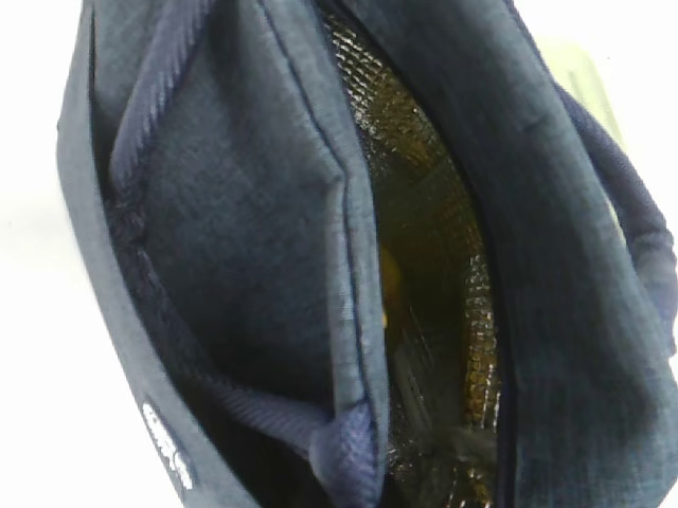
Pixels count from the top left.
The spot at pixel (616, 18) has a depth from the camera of 0.427 m.
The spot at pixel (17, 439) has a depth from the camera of 0.263 m.
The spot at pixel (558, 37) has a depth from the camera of 0.407 m.
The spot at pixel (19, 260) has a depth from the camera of 0.279 m.
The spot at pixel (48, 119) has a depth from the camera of 0.297 m.
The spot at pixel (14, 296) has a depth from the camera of 0.275 m.
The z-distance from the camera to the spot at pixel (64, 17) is 0.311 m.
